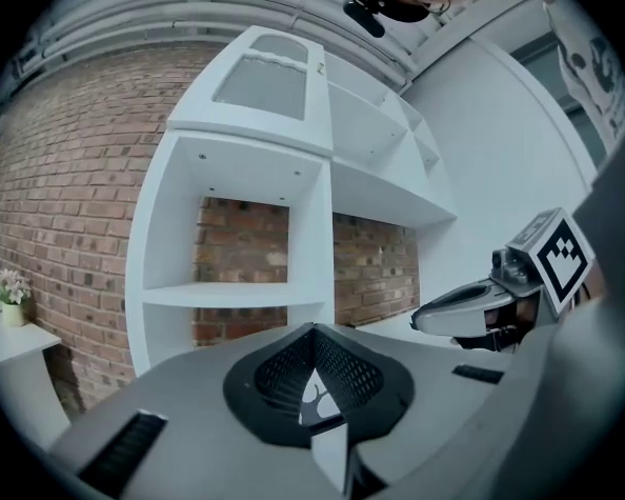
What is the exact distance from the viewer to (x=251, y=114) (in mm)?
215

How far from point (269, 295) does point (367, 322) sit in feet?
2.07

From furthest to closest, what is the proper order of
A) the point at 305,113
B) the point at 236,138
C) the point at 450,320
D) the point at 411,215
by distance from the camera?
the point at 411,215, the point at 305,113, the point at 236,138, the point at 450,320

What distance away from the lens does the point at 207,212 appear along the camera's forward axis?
458mm

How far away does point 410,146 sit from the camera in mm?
520

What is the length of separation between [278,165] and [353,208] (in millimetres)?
341

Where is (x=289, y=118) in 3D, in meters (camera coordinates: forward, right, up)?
(0.243, -0.044, 0.246)

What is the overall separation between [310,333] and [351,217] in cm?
67.0

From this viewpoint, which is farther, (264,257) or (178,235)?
(264,257)

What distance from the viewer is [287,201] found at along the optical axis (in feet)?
1.45

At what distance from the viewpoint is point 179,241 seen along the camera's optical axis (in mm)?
269

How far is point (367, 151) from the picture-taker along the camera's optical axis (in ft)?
2.14

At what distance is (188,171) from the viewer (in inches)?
10.05

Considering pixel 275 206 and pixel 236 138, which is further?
pixel 275 206

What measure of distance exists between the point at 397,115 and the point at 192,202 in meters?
0.91

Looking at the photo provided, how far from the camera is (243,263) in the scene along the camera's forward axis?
494 millimetres

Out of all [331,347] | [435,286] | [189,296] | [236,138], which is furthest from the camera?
[435,286]

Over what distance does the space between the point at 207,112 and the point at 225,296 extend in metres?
0.30

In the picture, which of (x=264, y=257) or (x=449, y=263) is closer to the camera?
(x=264, y=257)

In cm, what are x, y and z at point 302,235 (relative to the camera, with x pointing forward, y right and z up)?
(35.8, -2.3, 3.3)

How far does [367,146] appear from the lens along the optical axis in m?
0.62

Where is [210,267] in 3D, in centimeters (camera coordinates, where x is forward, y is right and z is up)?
(44.8, -31.4, -5.8)

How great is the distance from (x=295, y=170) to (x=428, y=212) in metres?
0.58
